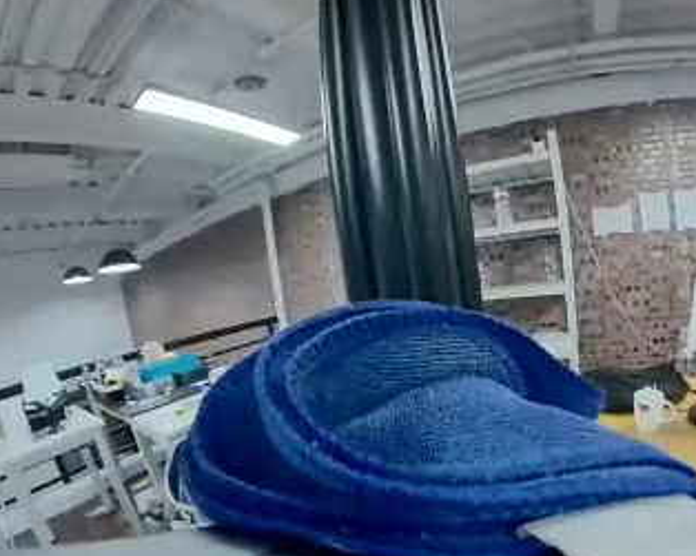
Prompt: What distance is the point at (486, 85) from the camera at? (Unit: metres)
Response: 2.088

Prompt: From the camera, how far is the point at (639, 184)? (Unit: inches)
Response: 67.3

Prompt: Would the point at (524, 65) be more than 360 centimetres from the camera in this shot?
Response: no

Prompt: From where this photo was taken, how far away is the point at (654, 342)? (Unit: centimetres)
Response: 164.8

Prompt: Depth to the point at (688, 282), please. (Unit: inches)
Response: 58.9

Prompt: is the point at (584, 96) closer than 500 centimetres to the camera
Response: yes

